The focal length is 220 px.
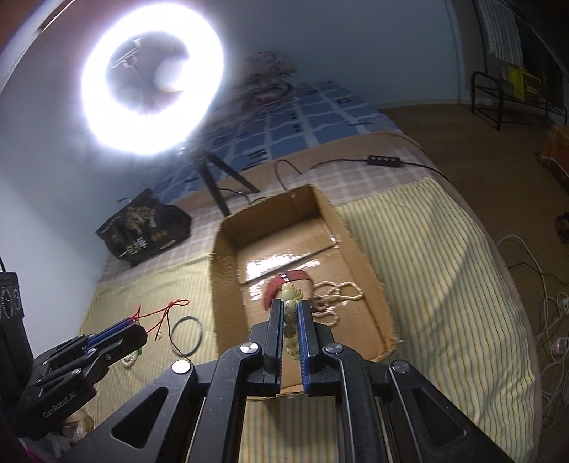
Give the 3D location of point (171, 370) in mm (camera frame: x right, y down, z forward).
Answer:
(-41, 44, 62)

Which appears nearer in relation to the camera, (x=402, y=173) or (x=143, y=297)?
(x=402, y=173)

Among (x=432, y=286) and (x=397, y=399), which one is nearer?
(x=397, y=399)

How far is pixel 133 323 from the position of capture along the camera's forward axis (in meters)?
0.131

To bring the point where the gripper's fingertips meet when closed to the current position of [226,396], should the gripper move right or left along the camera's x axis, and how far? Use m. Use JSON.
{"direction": "left", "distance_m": 0.019}

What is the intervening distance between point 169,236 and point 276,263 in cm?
28.5

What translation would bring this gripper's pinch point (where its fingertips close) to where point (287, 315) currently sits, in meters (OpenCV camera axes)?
(0.000, 0.005, 0.002)

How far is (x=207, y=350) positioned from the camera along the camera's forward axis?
0.278 metres

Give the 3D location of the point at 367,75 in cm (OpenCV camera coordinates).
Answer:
(57.8, -122.2, 112.2)

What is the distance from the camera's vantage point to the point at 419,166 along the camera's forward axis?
351 mm

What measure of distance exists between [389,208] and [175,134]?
1.250 ft

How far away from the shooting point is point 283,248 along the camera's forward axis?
337 millimetres

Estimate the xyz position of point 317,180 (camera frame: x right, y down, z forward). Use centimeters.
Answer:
(6.2, -13.4, 42.4)

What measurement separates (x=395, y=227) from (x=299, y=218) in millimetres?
154

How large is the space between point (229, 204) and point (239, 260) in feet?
0.614

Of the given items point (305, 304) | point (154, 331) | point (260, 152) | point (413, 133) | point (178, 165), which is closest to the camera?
point (305, 304)

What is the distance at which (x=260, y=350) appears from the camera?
7.9 centimetres

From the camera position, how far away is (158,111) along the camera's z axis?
27.4cm

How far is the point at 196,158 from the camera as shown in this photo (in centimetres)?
36.1

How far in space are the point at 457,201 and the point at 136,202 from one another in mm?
623

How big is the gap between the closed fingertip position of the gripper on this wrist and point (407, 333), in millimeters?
165

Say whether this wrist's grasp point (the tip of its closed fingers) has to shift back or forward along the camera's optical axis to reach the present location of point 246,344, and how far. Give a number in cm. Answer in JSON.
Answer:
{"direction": "back", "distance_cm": 4.7}

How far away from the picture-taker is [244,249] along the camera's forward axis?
1.191ft

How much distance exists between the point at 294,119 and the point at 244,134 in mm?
223

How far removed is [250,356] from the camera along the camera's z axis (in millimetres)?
75

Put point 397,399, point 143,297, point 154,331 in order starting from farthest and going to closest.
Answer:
point 143,297, point 154,331, point 397,399

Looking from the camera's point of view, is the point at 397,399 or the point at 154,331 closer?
the point at 397,399
